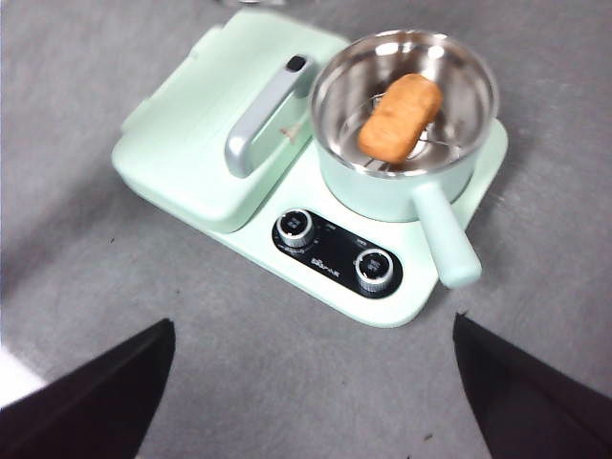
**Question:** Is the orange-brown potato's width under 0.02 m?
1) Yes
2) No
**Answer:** 2

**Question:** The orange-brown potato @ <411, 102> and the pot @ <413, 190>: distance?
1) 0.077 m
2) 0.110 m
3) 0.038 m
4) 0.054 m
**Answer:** 1

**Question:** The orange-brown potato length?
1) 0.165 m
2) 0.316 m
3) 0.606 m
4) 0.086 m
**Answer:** 4

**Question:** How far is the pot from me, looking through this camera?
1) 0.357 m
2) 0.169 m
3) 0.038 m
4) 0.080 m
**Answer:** 1

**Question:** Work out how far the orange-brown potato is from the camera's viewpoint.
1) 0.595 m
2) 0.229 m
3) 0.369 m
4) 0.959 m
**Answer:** 3

